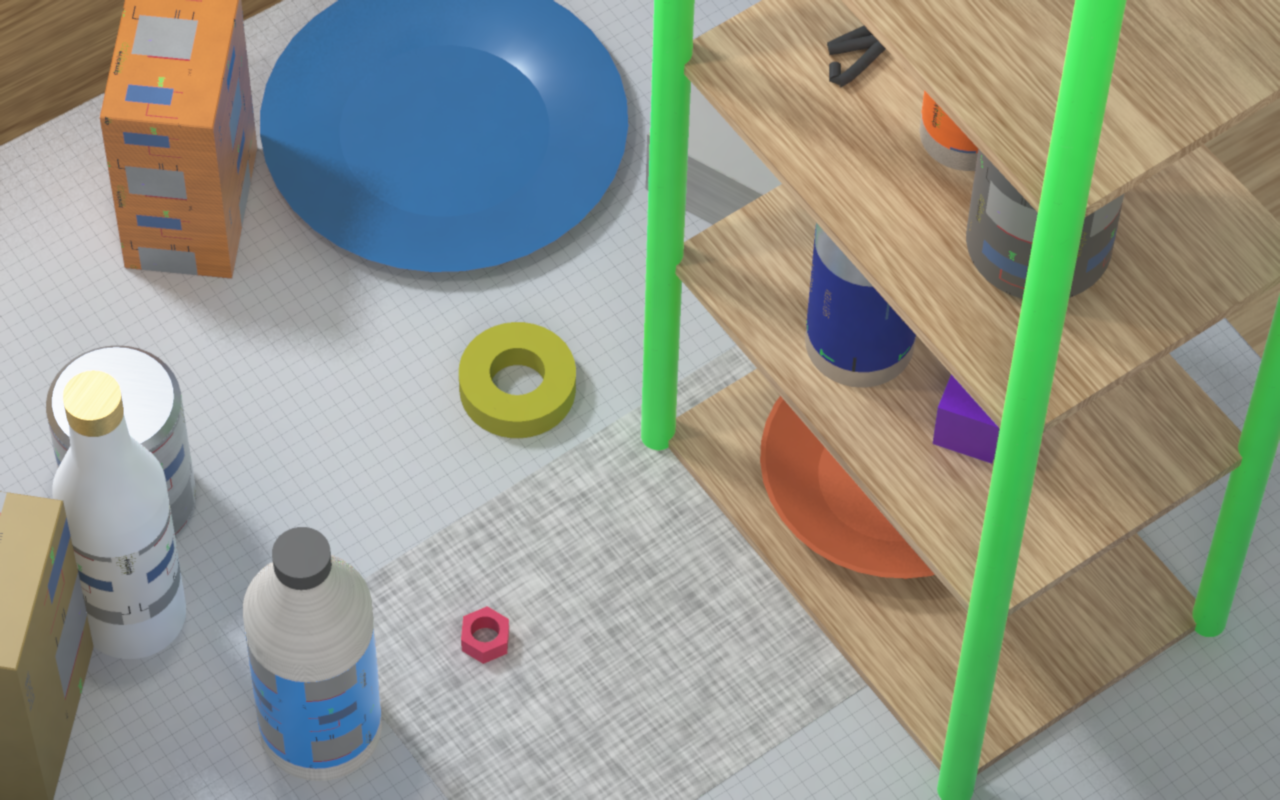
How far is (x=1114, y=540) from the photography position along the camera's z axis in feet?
6.860

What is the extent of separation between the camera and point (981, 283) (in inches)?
77.00

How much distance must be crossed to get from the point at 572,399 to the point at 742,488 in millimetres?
114

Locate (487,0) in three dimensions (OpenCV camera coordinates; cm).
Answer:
(-9.3, -24.5, 248.8)

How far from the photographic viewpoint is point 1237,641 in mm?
2276

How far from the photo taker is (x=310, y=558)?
2072 millimetres

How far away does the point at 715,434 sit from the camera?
2332mm

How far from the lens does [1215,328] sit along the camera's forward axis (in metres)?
2.386

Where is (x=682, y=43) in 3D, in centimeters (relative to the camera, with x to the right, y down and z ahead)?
(2.1, -17.6, 200.5)

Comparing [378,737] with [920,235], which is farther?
[378,737]

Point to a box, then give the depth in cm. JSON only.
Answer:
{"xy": [180, 135], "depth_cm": 227.2}

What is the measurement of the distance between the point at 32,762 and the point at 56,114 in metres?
0.660

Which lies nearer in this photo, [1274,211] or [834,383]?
[834,383]

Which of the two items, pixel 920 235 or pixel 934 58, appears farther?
pixel 920 235

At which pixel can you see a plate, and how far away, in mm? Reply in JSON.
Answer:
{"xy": [443, 128], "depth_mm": 2448}

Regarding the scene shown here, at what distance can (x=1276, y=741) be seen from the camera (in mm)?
2244

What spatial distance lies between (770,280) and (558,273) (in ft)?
0.841

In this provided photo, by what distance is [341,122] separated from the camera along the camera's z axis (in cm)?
244.9

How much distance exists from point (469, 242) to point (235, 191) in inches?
5.54
